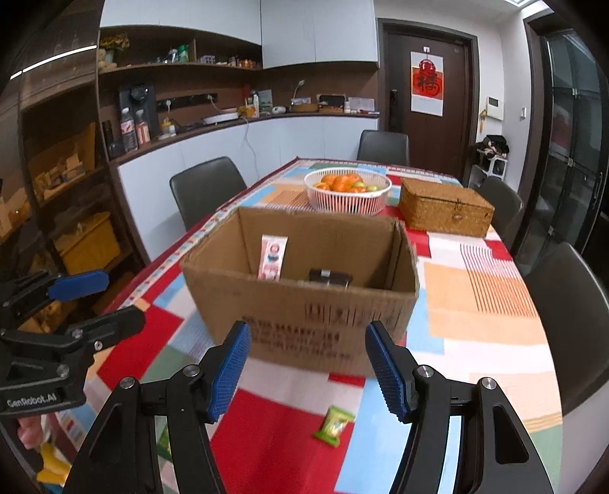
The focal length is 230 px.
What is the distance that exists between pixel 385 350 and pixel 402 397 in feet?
0.08

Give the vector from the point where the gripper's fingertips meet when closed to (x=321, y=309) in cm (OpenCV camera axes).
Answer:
(1.0, 0.4, 6.7)

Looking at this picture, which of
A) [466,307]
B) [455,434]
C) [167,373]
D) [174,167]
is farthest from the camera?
[174,167]

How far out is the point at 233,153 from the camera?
1403 millimetres

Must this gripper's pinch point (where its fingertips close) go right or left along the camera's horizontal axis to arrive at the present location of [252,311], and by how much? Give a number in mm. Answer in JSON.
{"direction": "left", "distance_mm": 56}

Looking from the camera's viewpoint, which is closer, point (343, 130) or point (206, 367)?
point (206, 367)

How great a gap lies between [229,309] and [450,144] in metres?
2.56

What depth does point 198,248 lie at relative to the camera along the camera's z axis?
0.25m

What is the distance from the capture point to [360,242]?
1.023ft

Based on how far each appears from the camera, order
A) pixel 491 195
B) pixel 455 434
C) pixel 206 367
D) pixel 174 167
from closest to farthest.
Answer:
1. pixel 206 367
2. pixel 455 434
3. pixel 491 195
4. pixel 174 167

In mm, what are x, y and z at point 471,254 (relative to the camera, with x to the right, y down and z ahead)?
(386, -17, 458)

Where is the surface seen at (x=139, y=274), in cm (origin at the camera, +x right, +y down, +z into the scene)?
(-39.1, 3.1, 44.2)

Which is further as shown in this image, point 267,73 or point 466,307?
point 267,73

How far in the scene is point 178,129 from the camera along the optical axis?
4.067ft

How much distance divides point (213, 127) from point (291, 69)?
125.4cm

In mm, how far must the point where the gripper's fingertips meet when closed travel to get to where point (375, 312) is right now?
78

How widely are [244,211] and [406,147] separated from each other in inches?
63.28

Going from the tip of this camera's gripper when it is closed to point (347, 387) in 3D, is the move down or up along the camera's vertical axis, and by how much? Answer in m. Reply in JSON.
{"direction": "down", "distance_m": 0.119}

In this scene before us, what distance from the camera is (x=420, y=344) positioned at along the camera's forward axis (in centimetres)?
29.7

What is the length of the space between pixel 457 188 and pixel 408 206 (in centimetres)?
20.1

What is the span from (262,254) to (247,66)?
221.2cm

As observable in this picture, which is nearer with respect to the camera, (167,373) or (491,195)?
(167,373)

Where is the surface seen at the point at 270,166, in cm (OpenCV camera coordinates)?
(-32.9, -83.0, 191.1)

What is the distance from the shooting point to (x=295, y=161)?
3.826 feet

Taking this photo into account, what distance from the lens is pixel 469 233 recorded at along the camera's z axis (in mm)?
518

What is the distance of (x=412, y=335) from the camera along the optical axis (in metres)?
0.31

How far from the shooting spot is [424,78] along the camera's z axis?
153.6 cm
